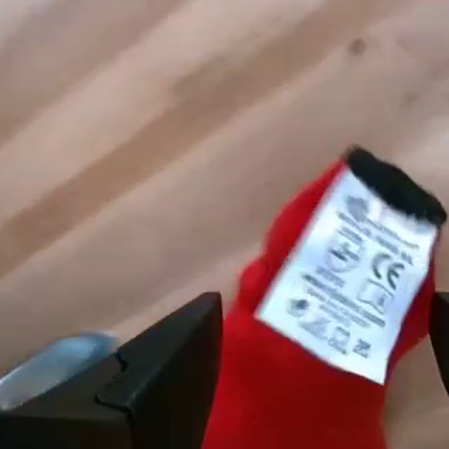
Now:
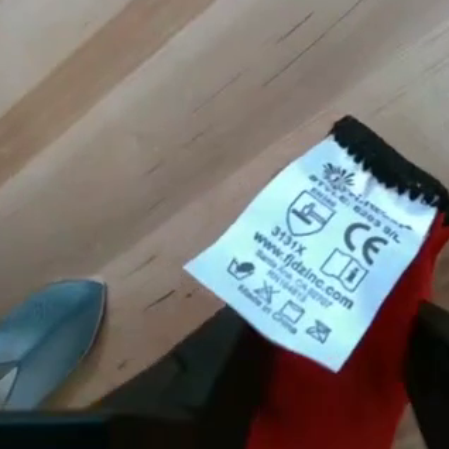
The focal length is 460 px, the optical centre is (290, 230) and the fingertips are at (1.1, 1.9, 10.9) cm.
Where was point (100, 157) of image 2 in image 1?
[120, 238]
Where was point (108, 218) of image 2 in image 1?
[124, 285]
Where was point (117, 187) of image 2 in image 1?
[134, 261]
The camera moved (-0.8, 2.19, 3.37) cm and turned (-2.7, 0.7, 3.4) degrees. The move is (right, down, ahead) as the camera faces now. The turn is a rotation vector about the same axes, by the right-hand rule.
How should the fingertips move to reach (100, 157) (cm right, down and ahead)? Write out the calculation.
In image 1: (120, 238)
Lens distortion: small
Without the rotation = (120, 238) rotated by (2.7, -0.7, -3.4) degrees = (114, 227)
Shift in y = 227 - 157 = 70 px
Pixels from centre = 227 - 230 = -3 px
Depth = (focal length * move down - pixels from centre * move ahead) / shift = (460 * 2.19 - (-3) * 3.37) / 70 = (1007.4 - (-10.11)) / 70 = 1017.51 / 70 = 14.5 cm
Right of the camera = (x - centre x) * depth / focal length = (100 - 290) * 14.5 / 460 = -6.0 cm
Down from the camera = (y - centre y) * depth / focal length = (157 - 230) * 14.5 / 460 = -2.3 cm
From the fingertips = (right, down, depth) - fingertips = (-6.0, -2.3, 14.5) - (1.1, 1.9, 10.9) = (-7.1, -4.2, 3.6) cm
Between the fingers? no
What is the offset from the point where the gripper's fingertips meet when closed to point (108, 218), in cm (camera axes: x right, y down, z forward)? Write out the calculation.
In image 1: (124, 285)
Lens distortion: small
Without the rotation = (124, 285) rotated by (2.7, -0.7, -3.4) degrees = (121, 273)
Shift in y = 273 - 218 = 55 px
Pixels from centre = 273 - 230 = 43 px
Depth = (focal length * move down - pixels from centre * move ahead) / shift = (460 * 2.19 - 43 * 3.37) / 55 = (1007.4 - 144.91) / 55 = 862.49 / 55 = 15.7 cm
Right of the camera = (x - centre x) * depth / focal length = (108 - 290) * 15.7 / 460 = -6.2 cm
Down from the camera = (y - centre y) * depth / focal length = (218 - 230) * 15.7 / 460 = -0.4 cm
From the fingertips = (right, down, depth) - fingertips = (-6.2, -0.4, 15.7) - (1.1, 1.9, 10.9) = (-7.3, -2.3, 4.8) cm
Between the fingers? no
